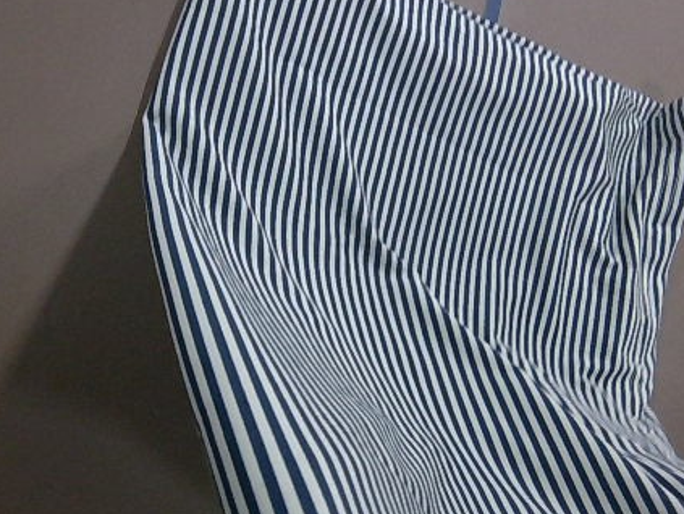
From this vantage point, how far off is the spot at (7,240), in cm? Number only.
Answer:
35
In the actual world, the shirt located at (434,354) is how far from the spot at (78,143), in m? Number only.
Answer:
0.23
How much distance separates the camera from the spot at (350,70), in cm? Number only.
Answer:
43
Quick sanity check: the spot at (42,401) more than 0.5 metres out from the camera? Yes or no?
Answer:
No
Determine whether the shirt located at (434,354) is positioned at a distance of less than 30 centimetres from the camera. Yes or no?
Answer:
No
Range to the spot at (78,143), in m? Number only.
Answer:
0.37
